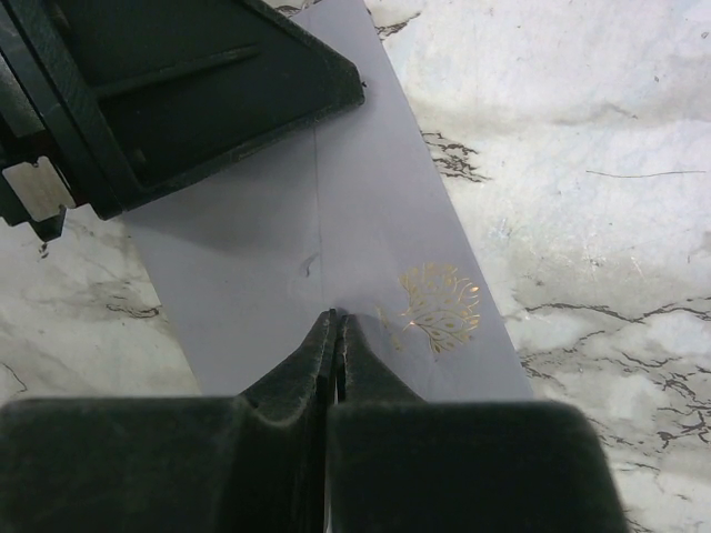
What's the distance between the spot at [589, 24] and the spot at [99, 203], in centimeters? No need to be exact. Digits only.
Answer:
15
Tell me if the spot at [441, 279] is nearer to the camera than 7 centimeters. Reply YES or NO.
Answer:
NO.
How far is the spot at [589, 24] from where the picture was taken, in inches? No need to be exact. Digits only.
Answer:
5
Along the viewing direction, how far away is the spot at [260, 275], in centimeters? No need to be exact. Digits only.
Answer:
16
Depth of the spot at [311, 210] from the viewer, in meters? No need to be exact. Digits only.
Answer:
0.15
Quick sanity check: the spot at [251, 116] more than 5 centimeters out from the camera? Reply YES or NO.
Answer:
YES.
